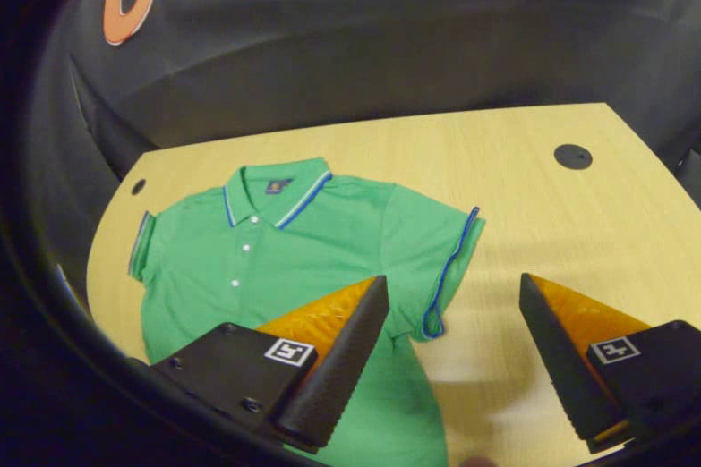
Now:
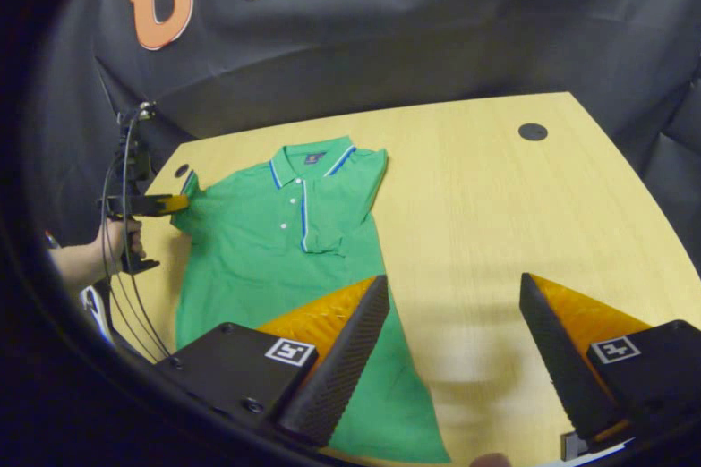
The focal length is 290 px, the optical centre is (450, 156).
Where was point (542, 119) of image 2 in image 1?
[575, 136]
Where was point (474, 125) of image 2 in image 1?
[494, 145]
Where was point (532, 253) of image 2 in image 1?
hidden
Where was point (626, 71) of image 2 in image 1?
[667, 79]
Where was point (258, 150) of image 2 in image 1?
[215, 169]
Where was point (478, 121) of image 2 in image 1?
[498, 138]
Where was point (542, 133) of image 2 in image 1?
[584, 158]
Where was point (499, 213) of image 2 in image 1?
hidden
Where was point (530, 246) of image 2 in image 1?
hidden
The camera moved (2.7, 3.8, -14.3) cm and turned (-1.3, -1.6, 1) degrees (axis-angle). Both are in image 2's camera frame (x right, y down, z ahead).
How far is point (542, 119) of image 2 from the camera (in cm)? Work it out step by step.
In image 1: (575, 136)
Lens distortion: too large to triangulate
Depth by eye: about 54.5 cm
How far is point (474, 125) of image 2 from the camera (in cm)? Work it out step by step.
In image 1: (494, 145)
Lens distortion: small
Corrected for the turn = (494, 145) rotated by (1.3, 1.6, -1) degrees = (502, 137)
Disparity in x = 502 - 474 = 28 px
Pixels from centre = 502 - 450 = 52 px
Depth = (focal length * move right - pixels from centre * move ahead) / disparity = (290 * 2.7 - 52 * (-14.3)) / 28 = (783 - (-743.6)) / 28 = 1526.6 / 28 = 54.5 cm
